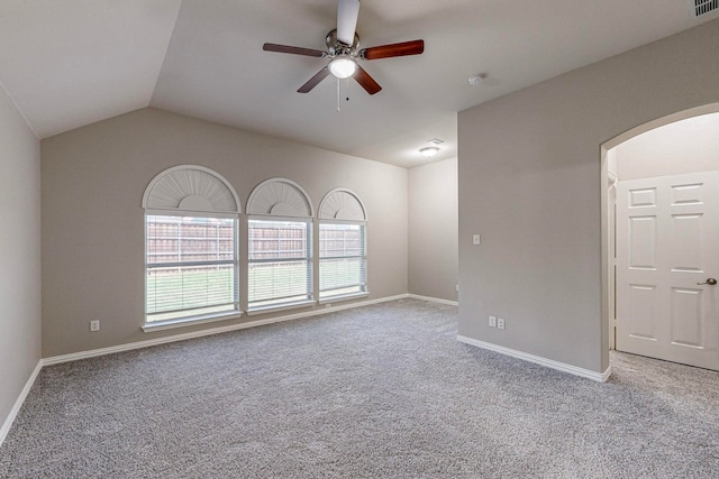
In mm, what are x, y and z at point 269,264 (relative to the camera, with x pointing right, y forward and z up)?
(-1441, 5070, -394)

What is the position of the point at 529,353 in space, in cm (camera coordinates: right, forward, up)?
(186, 347, -125)

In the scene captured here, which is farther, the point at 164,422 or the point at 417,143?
the point at 417,143

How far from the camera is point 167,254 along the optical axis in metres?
4.14

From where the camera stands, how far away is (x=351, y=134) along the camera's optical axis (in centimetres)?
495

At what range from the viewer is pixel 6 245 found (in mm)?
2303

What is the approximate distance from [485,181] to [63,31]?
3946 mm

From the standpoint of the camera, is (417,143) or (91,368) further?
(417,143)

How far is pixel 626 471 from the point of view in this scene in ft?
5.99

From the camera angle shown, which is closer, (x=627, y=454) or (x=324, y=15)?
(x=627, y=454)

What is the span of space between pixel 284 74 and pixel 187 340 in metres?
3.49

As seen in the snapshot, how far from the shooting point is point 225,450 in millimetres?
2014

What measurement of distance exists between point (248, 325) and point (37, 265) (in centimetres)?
245

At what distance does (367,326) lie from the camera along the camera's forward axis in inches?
189

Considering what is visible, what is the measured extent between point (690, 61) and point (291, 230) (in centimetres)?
488

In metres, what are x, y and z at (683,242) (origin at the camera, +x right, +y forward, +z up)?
(3.37, 3.30, -0.04)

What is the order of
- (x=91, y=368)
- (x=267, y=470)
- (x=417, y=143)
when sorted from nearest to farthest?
(x=267, y=470), (x=91, y=368), (x=417, y=143)

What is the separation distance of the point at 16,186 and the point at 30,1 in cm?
160

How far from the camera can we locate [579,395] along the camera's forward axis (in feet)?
8.87

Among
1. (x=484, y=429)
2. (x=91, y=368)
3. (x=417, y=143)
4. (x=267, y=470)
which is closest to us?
(x=267, y=470)

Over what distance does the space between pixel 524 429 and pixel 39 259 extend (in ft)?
15.6

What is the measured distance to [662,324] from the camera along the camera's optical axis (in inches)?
135

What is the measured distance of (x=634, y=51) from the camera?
280 cm
